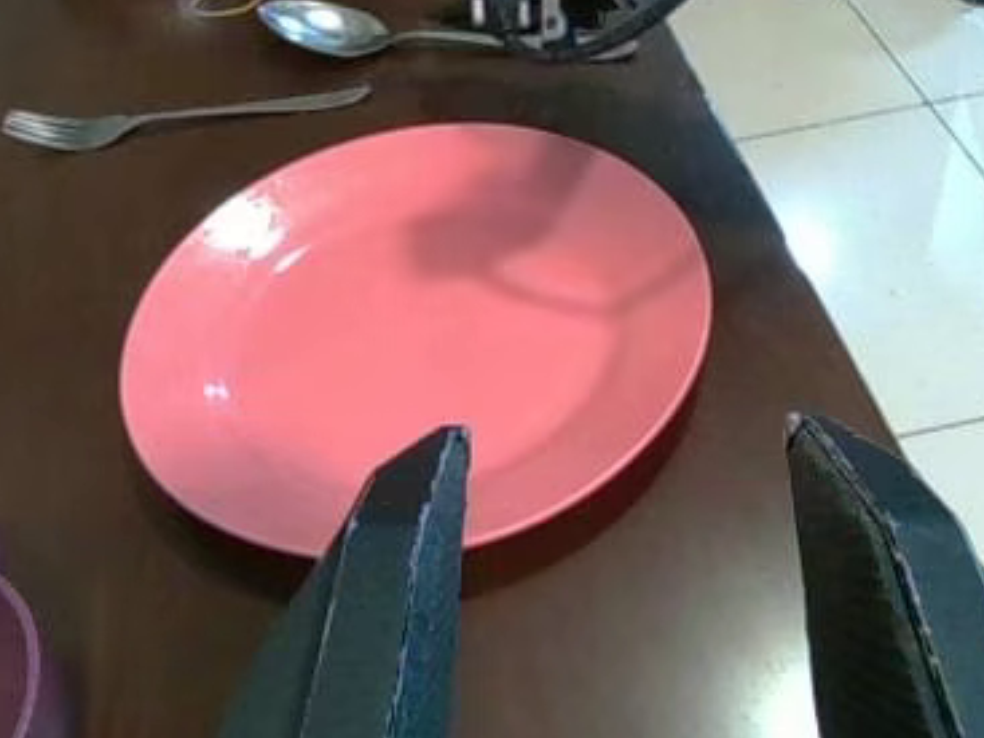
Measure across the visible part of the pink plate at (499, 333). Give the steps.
Physical size ≈ 20.6 cm
Endpoints: (124, 353), (708, 323)
Apparent size = √((708 − 124)² + (353 − 323)²) = 585 px
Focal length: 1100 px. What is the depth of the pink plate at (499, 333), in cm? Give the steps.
Distance = focal length × physical size / apparent size = 1100 × 20.6 / 585 = 38.7 cm
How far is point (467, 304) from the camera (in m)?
0.41
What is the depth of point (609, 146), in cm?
47.4
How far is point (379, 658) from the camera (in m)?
0.07
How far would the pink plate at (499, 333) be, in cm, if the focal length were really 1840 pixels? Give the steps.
Distance = focal length × physical size / apparent size = 1840 × 20.6 / 585 = 64.8 cm
